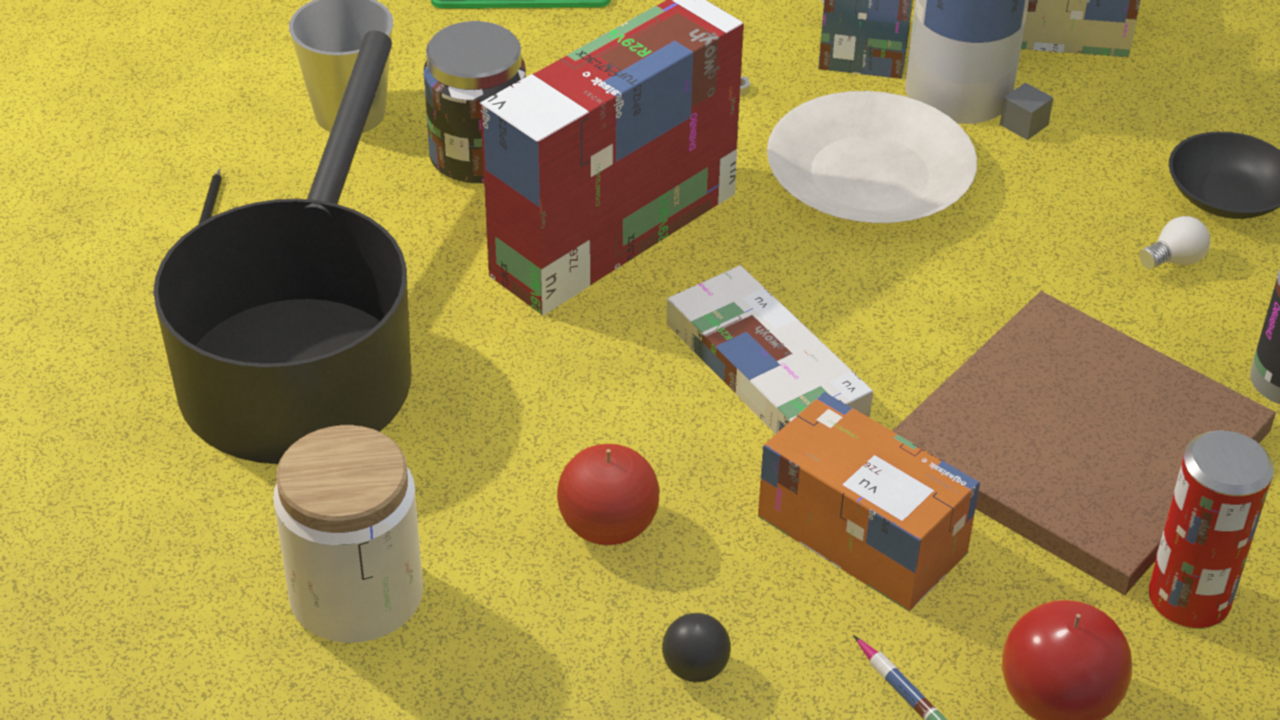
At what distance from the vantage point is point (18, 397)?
1.52 metres

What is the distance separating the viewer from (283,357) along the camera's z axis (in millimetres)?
1550

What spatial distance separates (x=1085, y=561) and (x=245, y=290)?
0.62 m

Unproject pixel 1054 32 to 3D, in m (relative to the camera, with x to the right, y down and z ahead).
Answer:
(0.345, -0.273, 1.818)

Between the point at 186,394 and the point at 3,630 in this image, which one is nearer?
the point at 3,630

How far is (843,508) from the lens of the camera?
1382 mm

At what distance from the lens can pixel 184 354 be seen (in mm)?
1437

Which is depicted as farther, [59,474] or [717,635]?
[59,474]

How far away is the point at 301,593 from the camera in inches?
53.06

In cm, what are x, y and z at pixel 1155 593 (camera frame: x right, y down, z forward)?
(32.8, 14.9, 138.8)

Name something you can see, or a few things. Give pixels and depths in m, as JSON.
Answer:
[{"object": "jar", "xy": [348, 533], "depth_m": 1.301}, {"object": "can", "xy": [1210, 528], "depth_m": 1.319}]

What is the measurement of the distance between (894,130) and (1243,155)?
27.3cm

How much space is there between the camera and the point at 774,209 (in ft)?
5.51

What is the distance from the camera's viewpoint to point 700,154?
1.63 m

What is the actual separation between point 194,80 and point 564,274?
0.41 m

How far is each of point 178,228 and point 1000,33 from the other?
652 millimetres

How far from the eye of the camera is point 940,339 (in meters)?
1.58

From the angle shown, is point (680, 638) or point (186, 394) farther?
point (186, 394)
